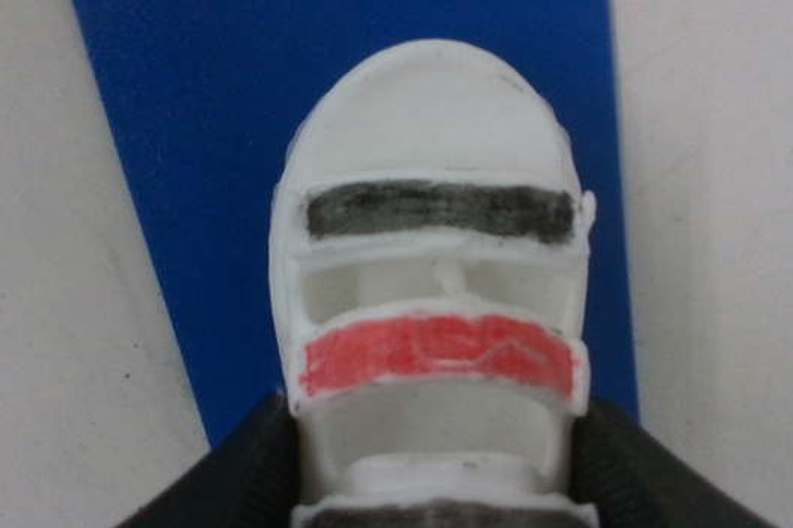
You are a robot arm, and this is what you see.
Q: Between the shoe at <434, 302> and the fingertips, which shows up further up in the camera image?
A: the shoe at <434, 302>
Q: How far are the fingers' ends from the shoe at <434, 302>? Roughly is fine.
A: 0.04 metres
